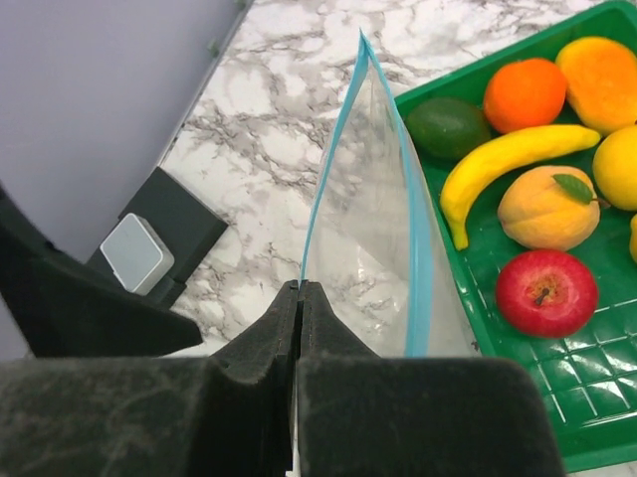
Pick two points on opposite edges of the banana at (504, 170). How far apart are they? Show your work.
Actual size ≈ 13.4 cm
Opposite edges: (446, 217), (563, 124)
Apparent size = sqrt((563 - 446)^2 + (217 - 124)^2) = 149 px
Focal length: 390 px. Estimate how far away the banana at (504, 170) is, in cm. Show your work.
Distance from the camera = focal length * actual size / apparent size = 390 * 13.4 / 149 = 35.1 cm
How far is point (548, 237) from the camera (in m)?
0.33
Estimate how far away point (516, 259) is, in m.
0.34
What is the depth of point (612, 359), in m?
0.34
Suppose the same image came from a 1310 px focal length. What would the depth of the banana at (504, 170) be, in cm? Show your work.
Distance from the camera = focal length * actual size / apparent size = 1310 * 13.4 / 149 = 117.8 cm
